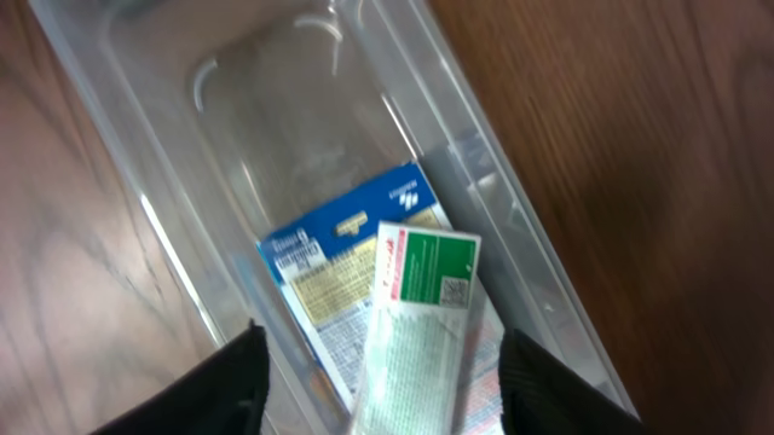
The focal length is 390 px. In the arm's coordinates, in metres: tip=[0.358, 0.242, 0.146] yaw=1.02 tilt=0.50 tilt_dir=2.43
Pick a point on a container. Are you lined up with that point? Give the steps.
Container: at (261, 100)
Going straight down, the gripper lands at: (364, 291)
Offset right in the picture ≈ -0.065 m
Offset up in the picture ≈ 0.115 m
Picture right, in the arm's axes = (cos(yaw), sin(yaw)) = (cos(1.02), sin(1.02)) = (0.523, 0.852)
Picture up, in the arm's axes = (-sin(yaw), cos(yaw)) = (-0.852, 0.523)
Move = offset right × picture right + offset up × picture up = -0.065 × (0.523, 0.852) + 0.115 × (-0.852, 0.523) = (-0.132, 0.005) m
Goal = tip + move = (0.358, 0.242) + (-0.132, 0.005) = (0.226, 0.247) m
Length of the move = √((-0.132)² + 0.005²) = 0.132 m
Lined up (within 0.02 m)? 0.132 ≥ 0.02, so no
